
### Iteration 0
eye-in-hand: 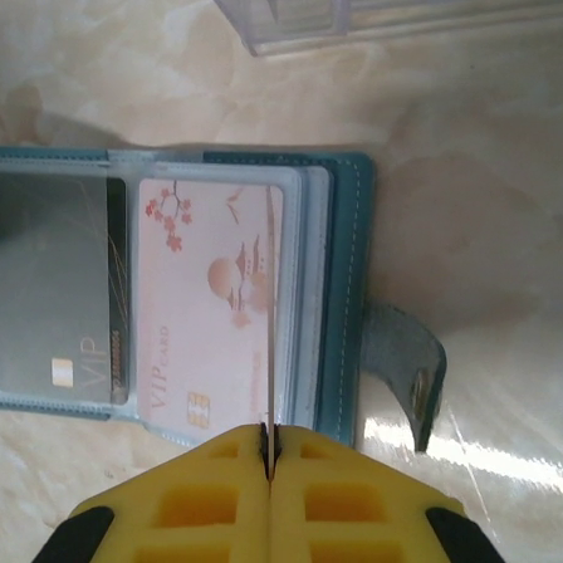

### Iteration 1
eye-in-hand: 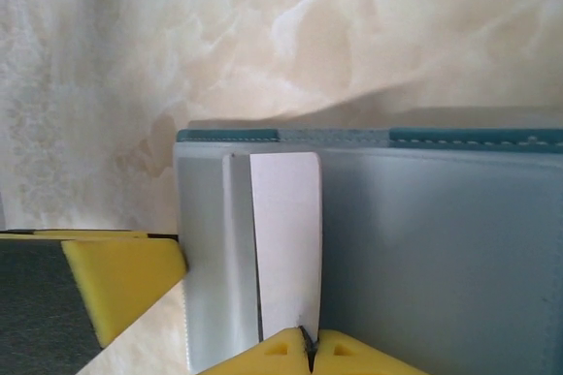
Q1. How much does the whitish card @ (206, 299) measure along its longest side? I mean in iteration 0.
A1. around 8.7 centimeters

